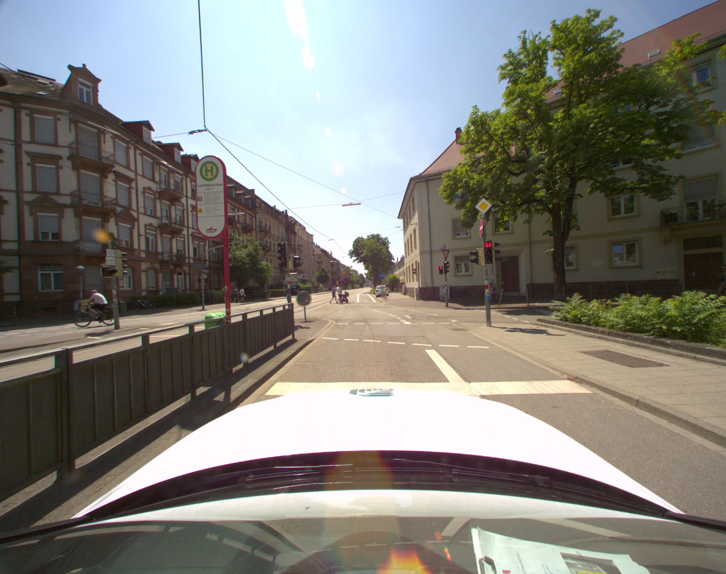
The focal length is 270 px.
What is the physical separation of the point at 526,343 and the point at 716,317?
139 inches

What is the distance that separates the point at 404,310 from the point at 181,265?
26679 mm

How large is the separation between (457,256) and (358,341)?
55.3ft

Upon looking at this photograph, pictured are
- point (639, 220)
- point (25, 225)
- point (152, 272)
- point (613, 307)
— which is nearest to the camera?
point (613, 307)

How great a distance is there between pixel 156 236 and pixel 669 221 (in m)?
40.4

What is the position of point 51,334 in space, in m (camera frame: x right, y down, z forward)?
(-12.84, 1.96, 11.01)

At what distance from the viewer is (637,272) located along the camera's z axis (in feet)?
54.0

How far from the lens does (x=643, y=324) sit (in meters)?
6.09

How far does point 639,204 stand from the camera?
1635 cm

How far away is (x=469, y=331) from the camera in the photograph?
354 inches

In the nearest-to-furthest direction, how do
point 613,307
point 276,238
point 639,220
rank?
point 613,307 < point 639,220 < point 276,238

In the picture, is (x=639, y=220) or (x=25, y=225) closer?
(x=639, y=220)

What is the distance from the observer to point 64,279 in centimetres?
2057

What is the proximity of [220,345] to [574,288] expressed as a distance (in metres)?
21.5

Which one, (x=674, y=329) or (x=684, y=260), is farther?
(x=684, y=260)

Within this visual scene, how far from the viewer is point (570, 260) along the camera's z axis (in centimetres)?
1893

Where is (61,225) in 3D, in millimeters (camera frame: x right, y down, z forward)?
(-23195, -4462, 20539)

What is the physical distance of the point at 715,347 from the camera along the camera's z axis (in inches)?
183

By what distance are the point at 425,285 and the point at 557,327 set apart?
48.7 feet

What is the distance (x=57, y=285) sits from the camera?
20813mm

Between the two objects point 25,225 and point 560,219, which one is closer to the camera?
point 560,219

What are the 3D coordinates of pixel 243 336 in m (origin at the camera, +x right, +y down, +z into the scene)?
(-2.26, 0.91, 4.95)

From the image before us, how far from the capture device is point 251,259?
122ft
